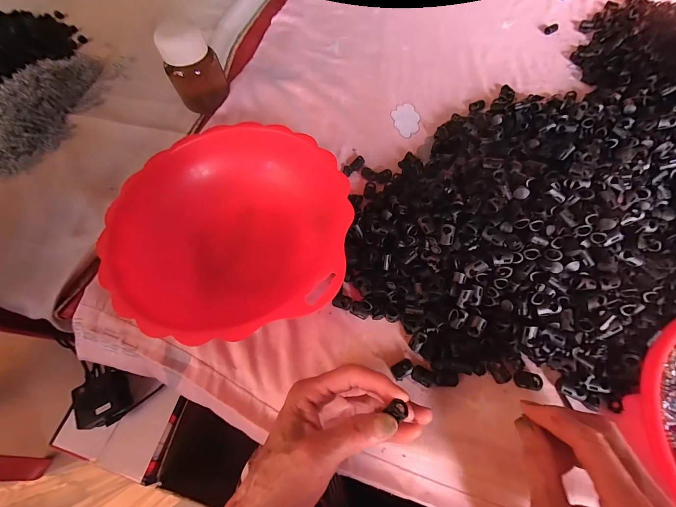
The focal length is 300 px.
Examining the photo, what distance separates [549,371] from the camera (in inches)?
10.64

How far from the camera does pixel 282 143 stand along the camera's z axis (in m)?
0.328

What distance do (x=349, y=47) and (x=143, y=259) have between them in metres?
0.471

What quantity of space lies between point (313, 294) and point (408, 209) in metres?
0.144

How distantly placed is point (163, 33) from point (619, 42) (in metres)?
0.658

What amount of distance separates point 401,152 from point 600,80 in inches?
12.33

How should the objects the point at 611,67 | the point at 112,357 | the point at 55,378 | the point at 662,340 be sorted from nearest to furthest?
the point at 662,340
the point at 112,357
the point at 611,67
the point at 55,378

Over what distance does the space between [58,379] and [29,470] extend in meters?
0.344

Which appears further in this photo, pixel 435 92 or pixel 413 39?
pixel 413 39

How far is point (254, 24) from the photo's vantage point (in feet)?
1.874

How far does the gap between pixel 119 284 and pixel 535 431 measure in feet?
1.215

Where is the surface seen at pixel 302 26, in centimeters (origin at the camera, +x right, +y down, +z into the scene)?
(-6.6, -42.5, 55.6)

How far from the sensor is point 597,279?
26.2 cm

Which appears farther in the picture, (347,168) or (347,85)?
(347,85)

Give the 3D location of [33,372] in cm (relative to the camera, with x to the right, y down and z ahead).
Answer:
(-90.2, 35.2, 87.8)

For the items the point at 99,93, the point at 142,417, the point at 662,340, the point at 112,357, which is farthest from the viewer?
the point at 142,417

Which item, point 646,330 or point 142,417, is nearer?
point 646,330

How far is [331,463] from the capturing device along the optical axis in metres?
0.191

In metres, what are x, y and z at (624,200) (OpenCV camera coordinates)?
(0.264, -0.049, 0.273)

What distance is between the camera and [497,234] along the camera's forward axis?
0.268 meters

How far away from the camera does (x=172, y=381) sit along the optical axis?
30.6 cm

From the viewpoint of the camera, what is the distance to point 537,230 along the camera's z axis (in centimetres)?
26.6

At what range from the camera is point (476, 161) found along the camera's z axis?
32.6 centimetres
